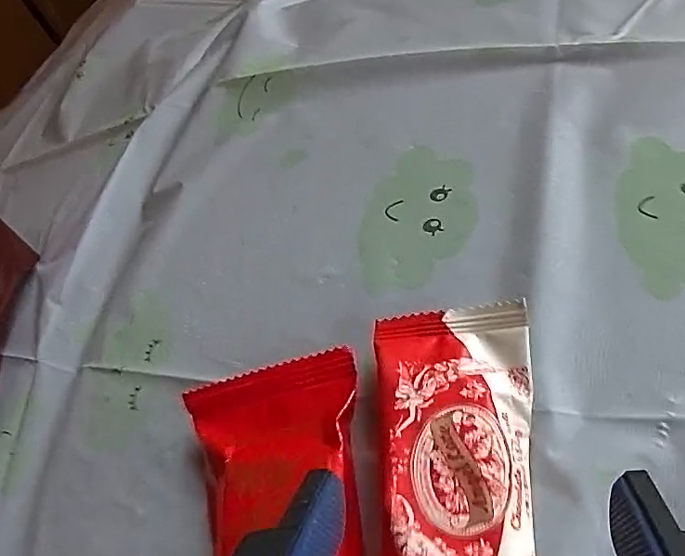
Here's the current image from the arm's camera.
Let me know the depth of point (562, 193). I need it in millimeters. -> approx. 187 mm
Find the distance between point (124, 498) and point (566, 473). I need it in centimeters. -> approx. 15.7 cm
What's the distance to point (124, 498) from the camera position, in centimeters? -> approx. 19.3 cm
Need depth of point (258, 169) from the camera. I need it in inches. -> approx. 10.3 in
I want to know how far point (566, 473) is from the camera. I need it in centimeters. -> approx. 13.8 cm
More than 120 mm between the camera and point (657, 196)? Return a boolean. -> true
